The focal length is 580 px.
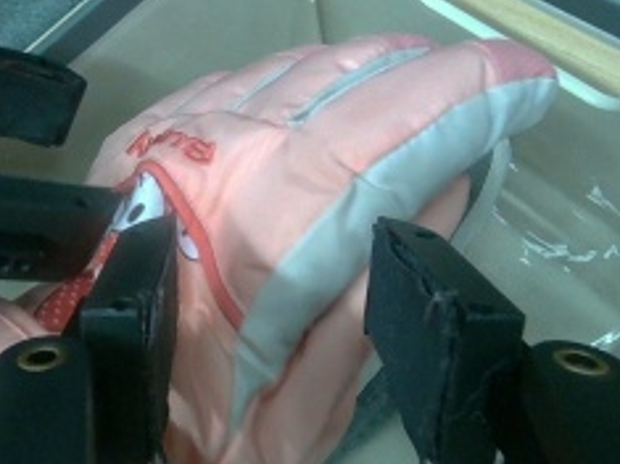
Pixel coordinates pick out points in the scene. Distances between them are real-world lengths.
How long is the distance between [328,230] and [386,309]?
26 mm

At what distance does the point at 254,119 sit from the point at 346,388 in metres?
0.061

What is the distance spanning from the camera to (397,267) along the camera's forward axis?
0.288ft

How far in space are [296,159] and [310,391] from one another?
0.146 feet

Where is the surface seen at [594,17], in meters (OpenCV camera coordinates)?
(0.072, -0.056, 0.162)

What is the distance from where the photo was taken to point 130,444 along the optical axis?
0.070 m

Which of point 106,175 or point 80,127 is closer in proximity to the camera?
point 106,175

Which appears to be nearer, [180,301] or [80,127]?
[180,301]

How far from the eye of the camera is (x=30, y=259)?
0.095m

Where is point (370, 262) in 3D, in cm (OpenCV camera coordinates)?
(1.0, 0.5, 10.5)

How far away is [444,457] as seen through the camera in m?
0.078

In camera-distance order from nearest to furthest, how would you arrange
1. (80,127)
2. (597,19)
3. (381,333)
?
(381,333) < (597,19) < (80,127)

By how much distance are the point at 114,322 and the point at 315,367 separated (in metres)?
0.046

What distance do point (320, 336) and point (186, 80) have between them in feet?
0.531

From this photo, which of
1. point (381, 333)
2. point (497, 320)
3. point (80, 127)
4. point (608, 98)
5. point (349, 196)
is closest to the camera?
point (497, 320)

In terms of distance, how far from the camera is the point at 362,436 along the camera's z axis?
8.05 inches

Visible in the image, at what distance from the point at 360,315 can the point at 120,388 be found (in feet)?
0.161

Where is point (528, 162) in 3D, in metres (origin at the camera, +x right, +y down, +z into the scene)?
(0.079, -0.026, 0.227)

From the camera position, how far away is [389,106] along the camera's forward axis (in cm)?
12.5

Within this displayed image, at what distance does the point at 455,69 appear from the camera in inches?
5.17

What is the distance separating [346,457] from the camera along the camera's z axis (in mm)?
202

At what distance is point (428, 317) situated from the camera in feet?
0.257
